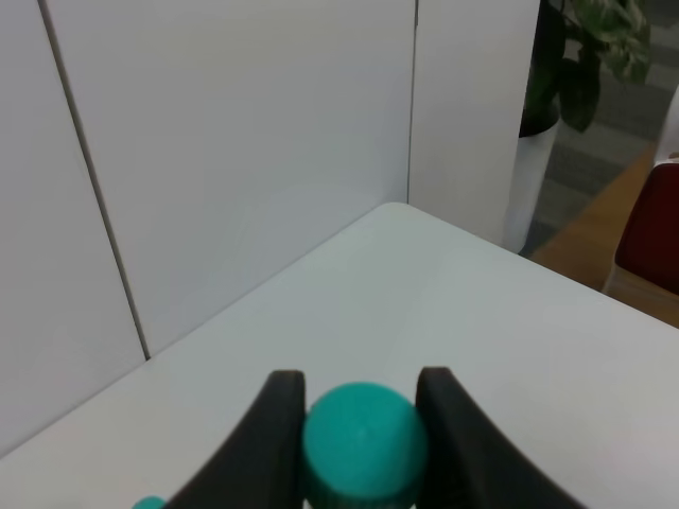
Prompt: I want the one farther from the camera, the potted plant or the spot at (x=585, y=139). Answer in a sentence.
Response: My answer is the spot at (x=585, y=139).

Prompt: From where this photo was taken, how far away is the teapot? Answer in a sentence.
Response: I can't tell, because I don't see any teapot.

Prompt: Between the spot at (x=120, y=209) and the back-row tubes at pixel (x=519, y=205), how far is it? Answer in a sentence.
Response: This photo doesn't show any back-row tubes.

